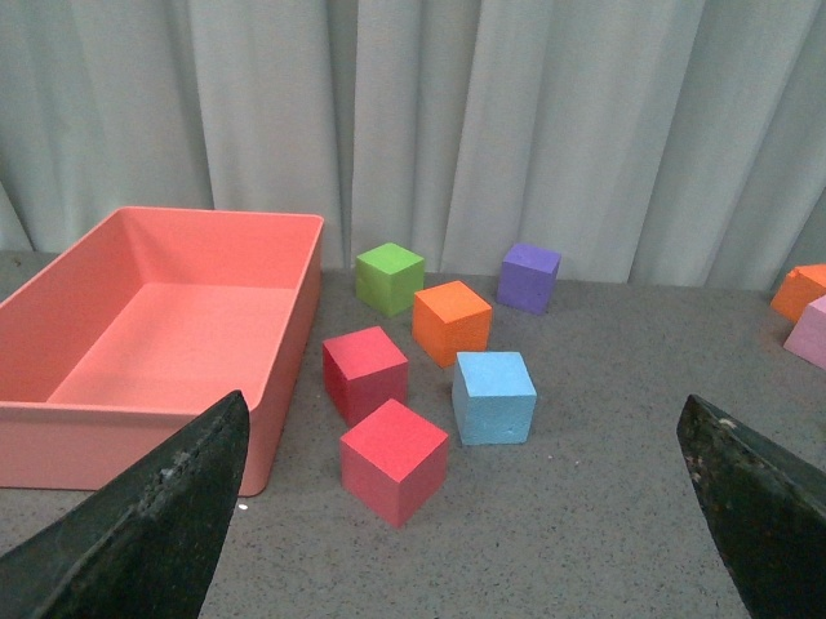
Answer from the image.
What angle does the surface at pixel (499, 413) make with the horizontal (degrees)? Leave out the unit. 89
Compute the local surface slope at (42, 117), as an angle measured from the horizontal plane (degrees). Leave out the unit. 88
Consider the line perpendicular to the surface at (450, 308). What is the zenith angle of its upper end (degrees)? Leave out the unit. 2
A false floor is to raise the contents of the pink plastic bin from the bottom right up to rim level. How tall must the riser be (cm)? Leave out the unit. 9.8
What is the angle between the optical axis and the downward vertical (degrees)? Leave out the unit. 58
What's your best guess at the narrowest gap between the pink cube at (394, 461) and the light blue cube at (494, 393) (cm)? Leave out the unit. 4.6
